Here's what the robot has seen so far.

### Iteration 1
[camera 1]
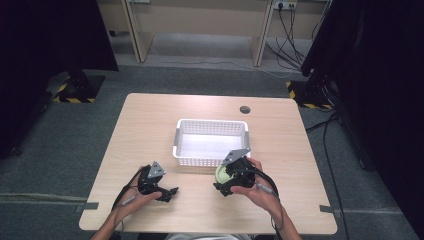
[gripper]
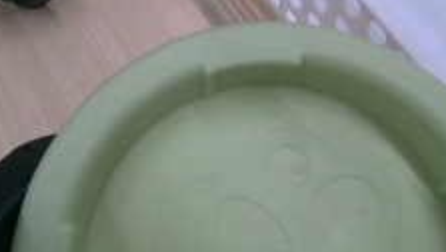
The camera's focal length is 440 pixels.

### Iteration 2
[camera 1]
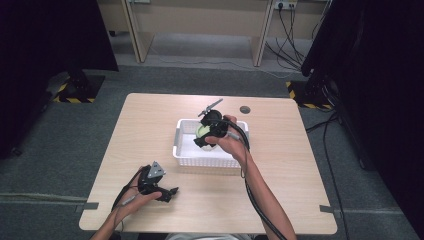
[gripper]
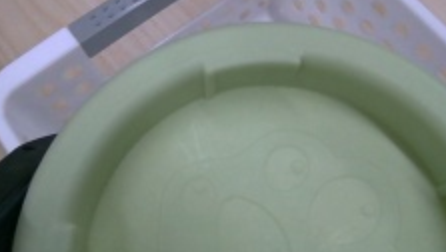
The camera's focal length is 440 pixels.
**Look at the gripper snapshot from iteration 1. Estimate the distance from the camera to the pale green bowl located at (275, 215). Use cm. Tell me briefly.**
That's 7.1 centimeters.

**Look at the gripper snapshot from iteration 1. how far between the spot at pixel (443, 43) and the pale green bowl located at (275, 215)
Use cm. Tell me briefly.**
Around 19.2 centimeters.

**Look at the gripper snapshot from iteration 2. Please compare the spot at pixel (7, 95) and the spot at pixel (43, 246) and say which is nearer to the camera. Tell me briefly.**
Going with the spot at pixel (43, 246).

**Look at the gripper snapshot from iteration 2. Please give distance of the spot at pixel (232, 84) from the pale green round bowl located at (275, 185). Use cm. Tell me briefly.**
I get 1.9 centimeters.

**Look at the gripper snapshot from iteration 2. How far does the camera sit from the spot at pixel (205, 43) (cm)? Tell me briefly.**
Roughly 7.5 centimeters from the viewpoint.

